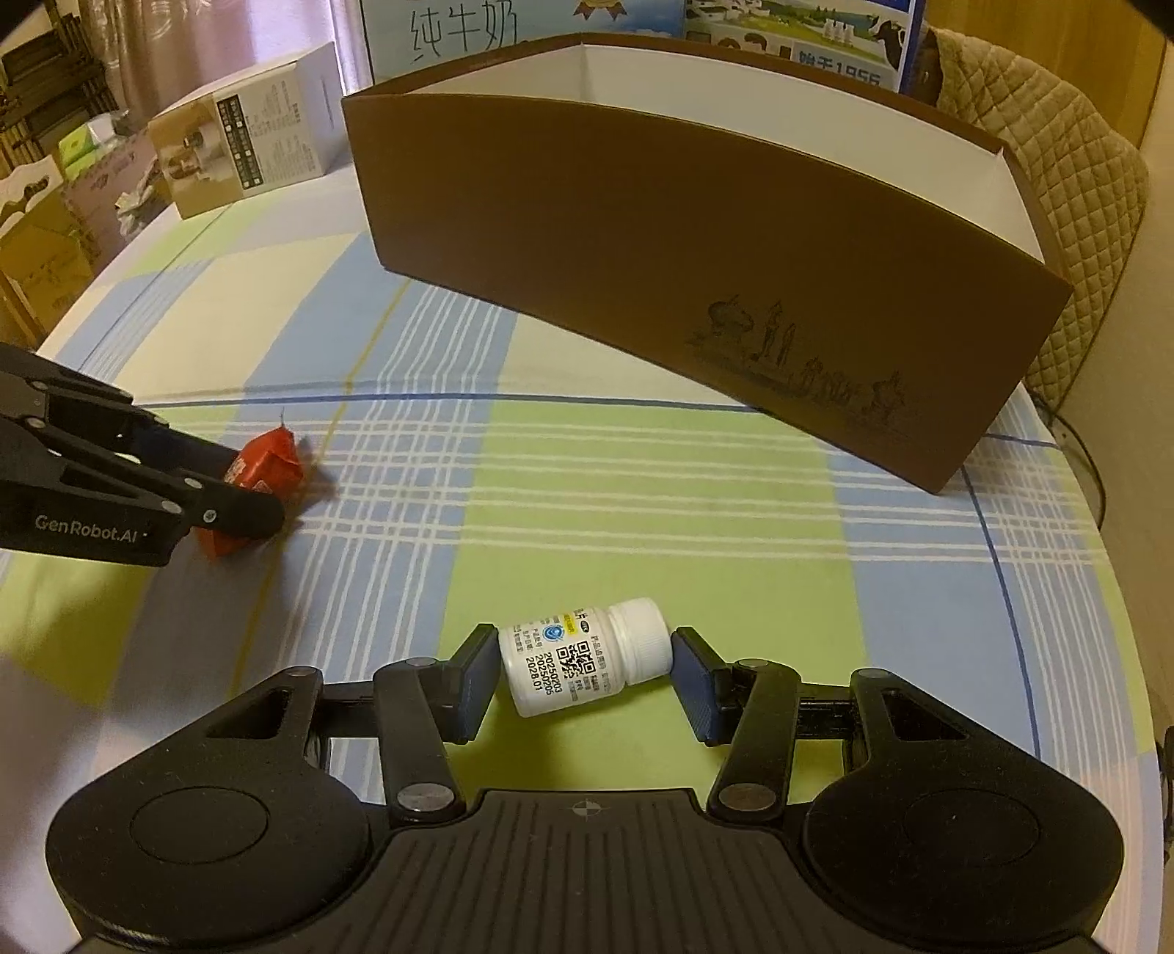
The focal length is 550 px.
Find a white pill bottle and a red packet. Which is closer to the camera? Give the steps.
White pill bottle: at (577, 657), depth ≈ 13.2 cm
Red packet: at (266, 465), depth ≈ 18.7 cm
Depths: 13.2 < 18.7
Closer: white pill bottle
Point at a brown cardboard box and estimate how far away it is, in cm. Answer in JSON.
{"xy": [792, 236], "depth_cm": 16.4}
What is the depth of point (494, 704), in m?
0.165
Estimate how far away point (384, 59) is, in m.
0.334
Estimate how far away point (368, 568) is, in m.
0.194
